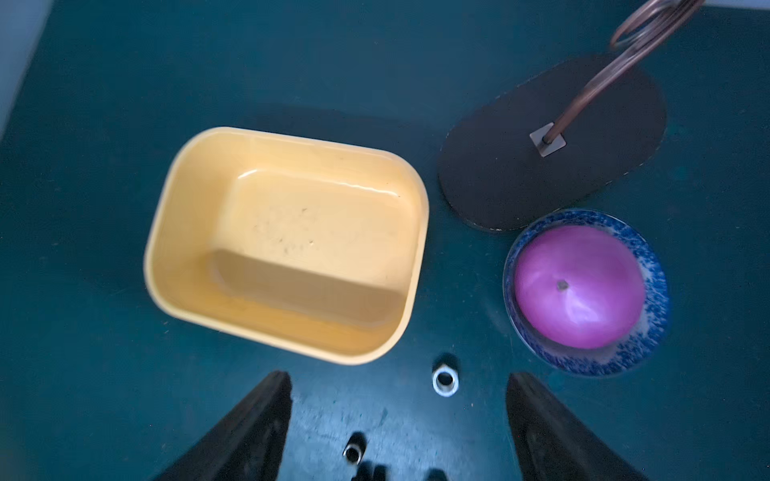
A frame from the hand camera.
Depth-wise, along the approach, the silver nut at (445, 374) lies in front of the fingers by 4 inches.
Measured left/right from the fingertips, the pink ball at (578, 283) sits 5 inches right.
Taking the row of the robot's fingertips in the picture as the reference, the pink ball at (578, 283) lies above it.
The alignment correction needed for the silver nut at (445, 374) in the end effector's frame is 2 inches right and 6 inches down.
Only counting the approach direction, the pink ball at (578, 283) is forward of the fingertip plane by 4 inches.
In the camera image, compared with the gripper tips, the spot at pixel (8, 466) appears lower.
